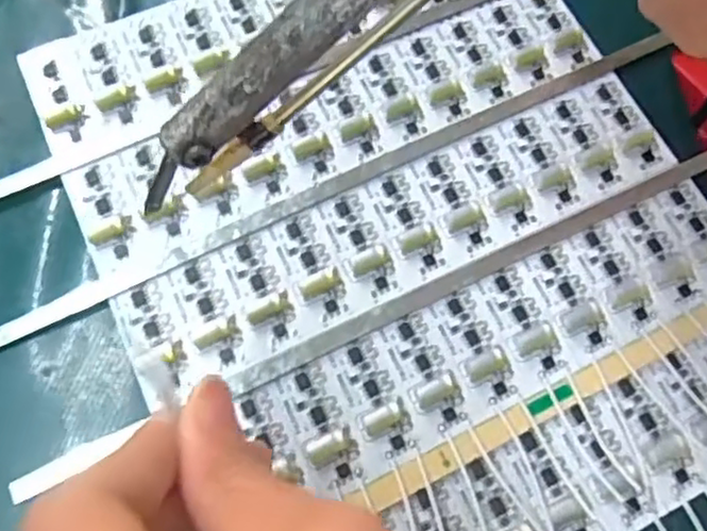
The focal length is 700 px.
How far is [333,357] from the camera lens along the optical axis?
0.741 ft

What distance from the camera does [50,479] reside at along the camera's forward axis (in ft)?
0.693

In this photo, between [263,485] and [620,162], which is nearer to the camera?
[263,485]

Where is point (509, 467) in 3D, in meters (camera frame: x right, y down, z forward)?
(0.047, 0.060, 0.216)

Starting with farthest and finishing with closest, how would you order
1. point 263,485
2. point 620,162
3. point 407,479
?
point 620,162
point 407,479
point 263,485

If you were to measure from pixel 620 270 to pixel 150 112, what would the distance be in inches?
6.78

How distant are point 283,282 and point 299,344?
0.021 metres

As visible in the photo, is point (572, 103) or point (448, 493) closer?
point (448, 493)

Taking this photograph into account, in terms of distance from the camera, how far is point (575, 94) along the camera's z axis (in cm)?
25.7

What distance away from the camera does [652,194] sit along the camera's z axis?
246mm

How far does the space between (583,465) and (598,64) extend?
145 mm

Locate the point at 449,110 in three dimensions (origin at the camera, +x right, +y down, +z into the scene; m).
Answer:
(0.035, -0.057, 0.253)

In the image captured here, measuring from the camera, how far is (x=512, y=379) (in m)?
0.225

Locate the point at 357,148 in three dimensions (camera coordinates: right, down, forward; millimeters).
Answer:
(2, -42, 247)

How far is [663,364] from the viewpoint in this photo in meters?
0.226

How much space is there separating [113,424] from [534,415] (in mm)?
130

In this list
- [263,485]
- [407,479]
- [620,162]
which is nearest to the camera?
[263,485]

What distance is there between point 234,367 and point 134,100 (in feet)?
0.336

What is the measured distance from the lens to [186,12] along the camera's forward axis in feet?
0.855

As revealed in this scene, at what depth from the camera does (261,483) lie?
14.9 cm

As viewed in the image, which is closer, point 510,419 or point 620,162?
point 510,419

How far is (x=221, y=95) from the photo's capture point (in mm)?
157

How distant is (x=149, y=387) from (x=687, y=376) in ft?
0.556
